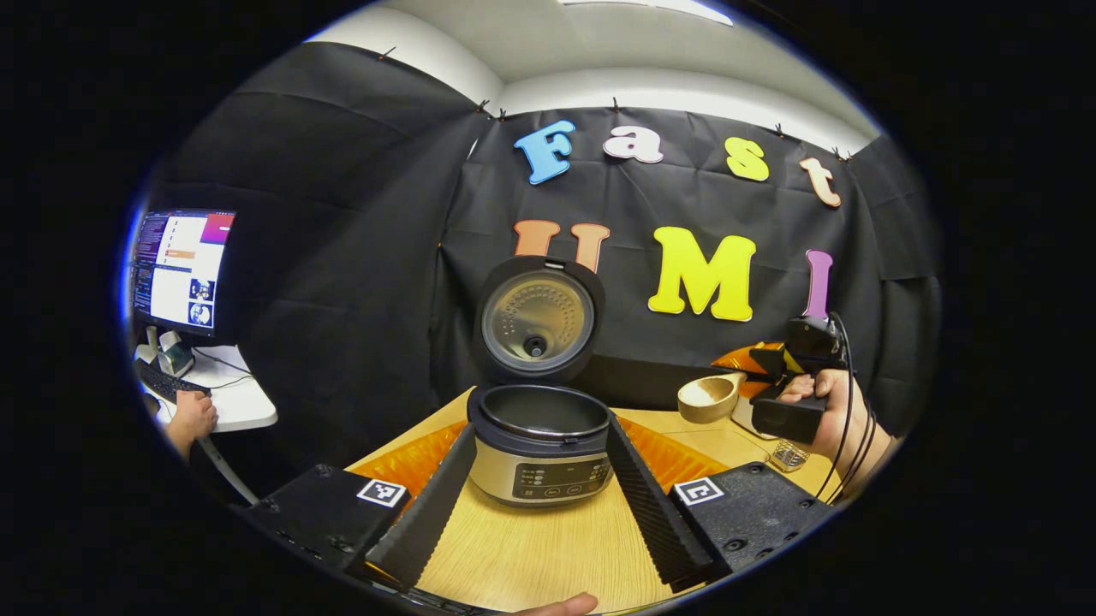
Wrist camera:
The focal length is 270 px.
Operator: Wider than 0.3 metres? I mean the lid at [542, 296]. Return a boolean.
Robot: false
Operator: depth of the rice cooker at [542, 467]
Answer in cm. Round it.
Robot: ~23 centimetres
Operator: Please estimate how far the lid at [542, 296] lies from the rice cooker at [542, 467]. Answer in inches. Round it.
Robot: ~11 inches
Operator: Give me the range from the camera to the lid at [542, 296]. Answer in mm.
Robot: ~418 millimetres
